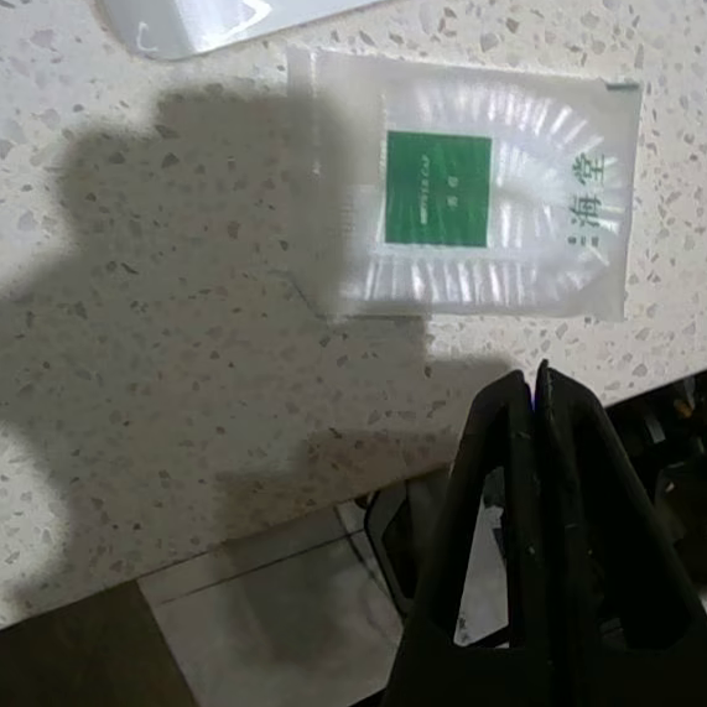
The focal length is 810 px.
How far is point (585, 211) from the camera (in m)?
0.237
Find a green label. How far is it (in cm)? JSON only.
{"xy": [441, 165], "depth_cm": 22.1}
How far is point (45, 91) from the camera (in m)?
0.199
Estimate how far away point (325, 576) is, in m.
1.234
